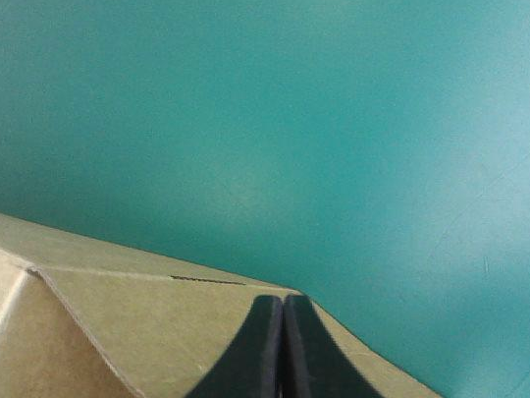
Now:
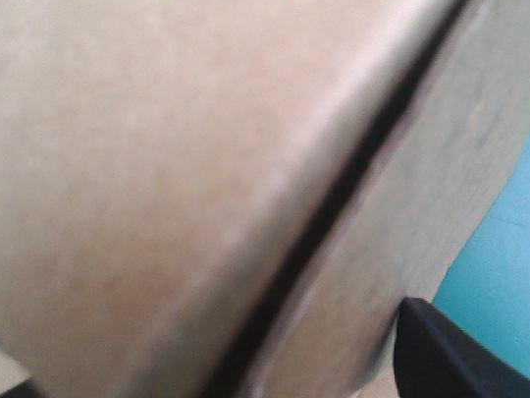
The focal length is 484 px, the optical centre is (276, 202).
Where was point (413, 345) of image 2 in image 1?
on the gripper
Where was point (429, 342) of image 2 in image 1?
on the gripper
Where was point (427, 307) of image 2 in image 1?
on the gripper
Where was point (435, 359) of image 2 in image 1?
on the gripper
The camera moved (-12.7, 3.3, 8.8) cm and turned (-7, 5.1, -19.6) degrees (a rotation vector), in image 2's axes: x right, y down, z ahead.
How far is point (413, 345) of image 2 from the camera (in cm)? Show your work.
Same point in image 1: it moves with the camera, so can't triangulate
Estimated depth ≈ 10.7 cm
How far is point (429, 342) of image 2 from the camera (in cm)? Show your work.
Same point in image 1: it moves with the camera, so can't triangulate
Estimated depth ≈ 9.8 cm
